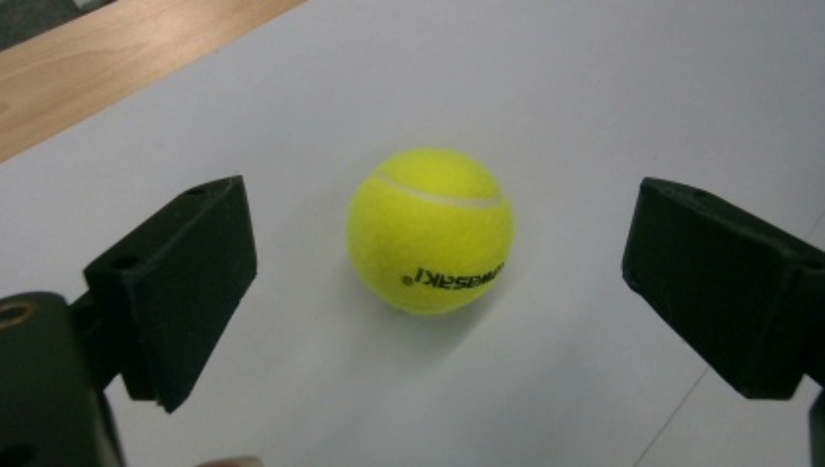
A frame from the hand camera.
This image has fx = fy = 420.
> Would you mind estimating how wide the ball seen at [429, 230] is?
2.4 inches.
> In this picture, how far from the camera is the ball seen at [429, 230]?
5.6 inches.
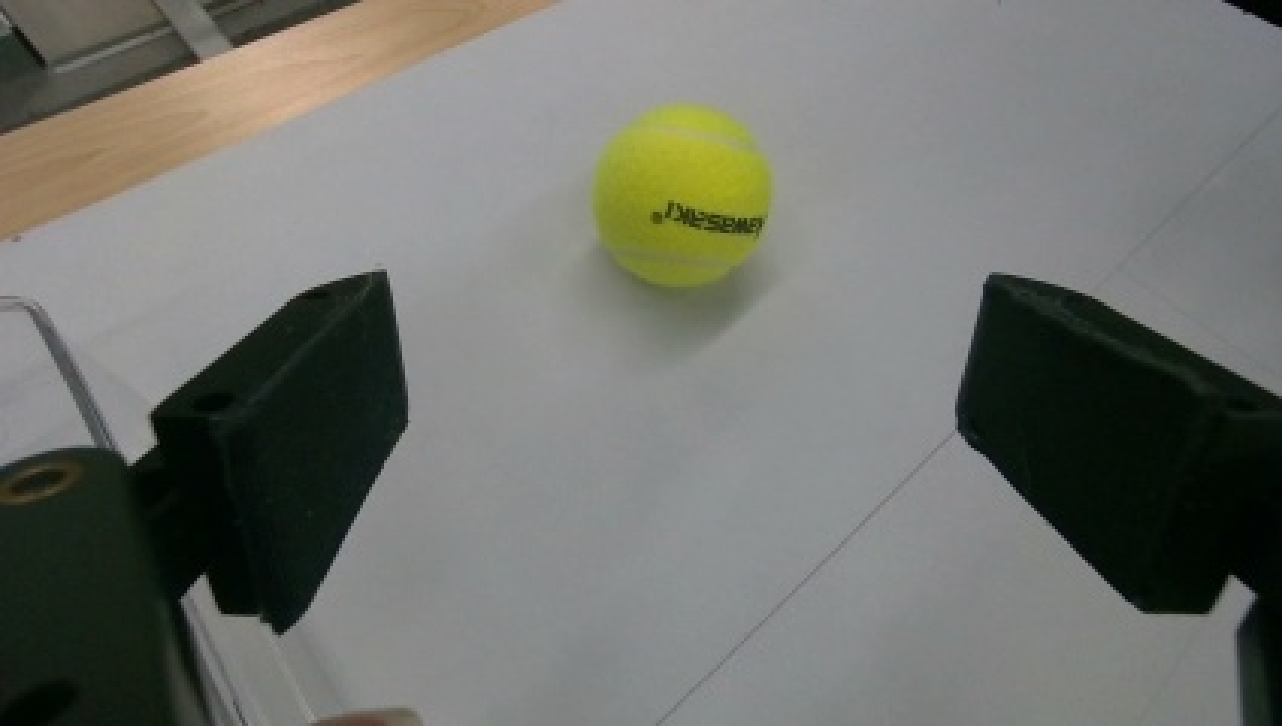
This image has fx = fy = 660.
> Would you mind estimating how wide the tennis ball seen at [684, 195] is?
2.5 inches.
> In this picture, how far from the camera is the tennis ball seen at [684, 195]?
8.5 inches.
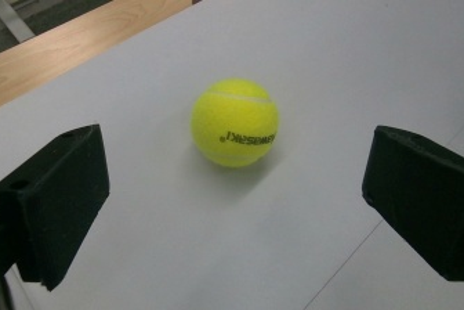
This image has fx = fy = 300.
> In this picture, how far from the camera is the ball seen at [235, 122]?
7.9 inches.
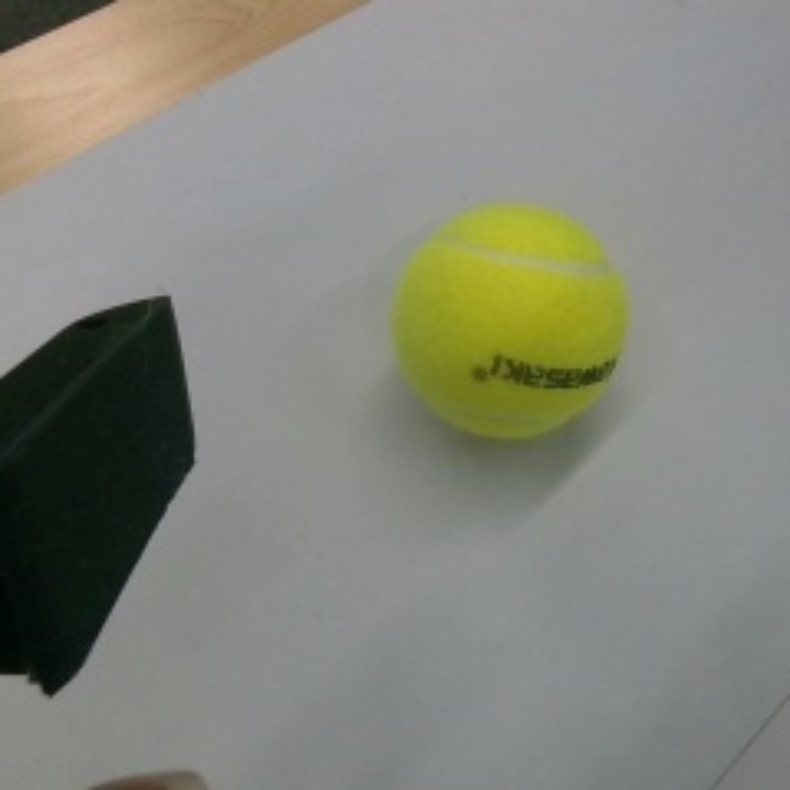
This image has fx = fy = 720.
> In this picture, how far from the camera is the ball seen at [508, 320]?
7.0 inches.
